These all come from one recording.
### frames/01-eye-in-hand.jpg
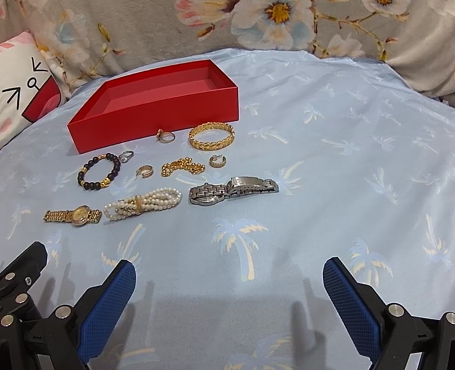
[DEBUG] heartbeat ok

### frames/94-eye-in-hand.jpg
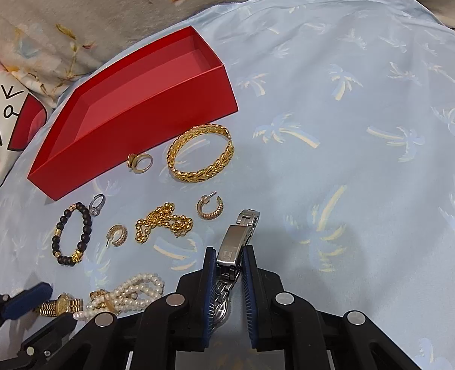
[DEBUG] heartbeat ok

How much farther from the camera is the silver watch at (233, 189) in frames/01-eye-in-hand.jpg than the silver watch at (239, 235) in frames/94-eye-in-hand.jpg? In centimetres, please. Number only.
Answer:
7.1
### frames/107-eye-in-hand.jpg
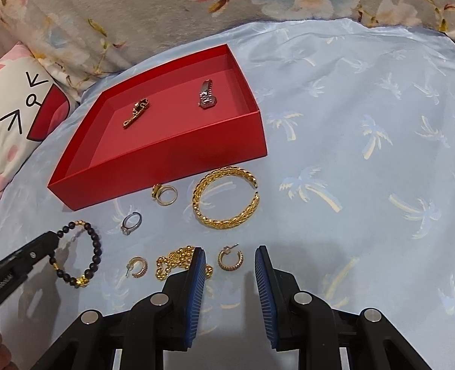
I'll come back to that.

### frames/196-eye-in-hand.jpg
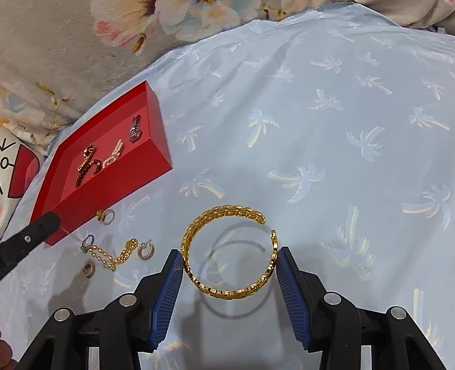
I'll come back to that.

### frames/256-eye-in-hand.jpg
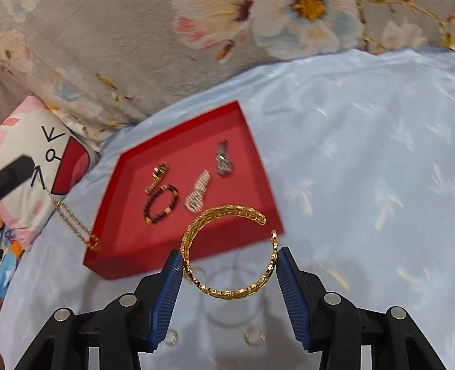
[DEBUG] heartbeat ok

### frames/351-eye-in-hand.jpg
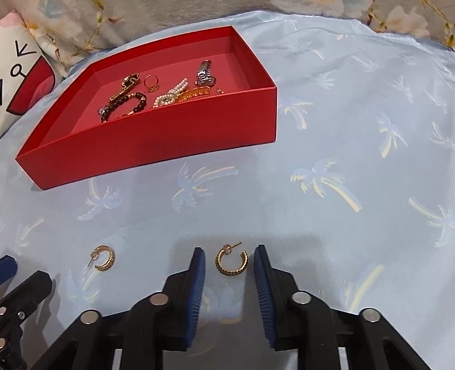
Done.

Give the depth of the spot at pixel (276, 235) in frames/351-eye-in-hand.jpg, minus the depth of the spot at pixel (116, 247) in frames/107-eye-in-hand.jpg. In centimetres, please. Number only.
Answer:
-5.8
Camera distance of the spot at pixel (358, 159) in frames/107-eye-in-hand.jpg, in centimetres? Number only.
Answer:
18.6
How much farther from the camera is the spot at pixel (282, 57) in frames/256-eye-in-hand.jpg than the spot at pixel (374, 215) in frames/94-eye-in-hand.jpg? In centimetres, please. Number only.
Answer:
31.3
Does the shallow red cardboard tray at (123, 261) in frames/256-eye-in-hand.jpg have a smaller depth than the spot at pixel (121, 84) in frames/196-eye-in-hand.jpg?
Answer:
yes
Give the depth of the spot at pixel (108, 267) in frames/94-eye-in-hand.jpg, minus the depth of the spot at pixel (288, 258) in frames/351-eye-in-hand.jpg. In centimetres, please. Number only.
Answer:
2.7
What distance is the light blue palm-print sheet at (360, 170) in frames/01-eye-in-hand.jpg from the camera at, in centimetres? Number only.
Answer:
22.1
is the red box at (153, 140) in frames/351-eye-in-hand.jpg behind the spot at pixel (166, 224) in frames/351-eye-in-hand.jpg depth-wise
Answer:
yes
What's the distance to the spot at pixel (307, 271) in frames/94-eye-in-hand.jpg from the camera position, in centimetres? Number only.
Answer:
11.2
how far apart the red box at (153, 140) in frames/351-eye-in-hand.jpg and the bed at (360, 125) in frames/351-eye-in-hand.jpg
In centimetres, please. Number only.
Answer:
18.1
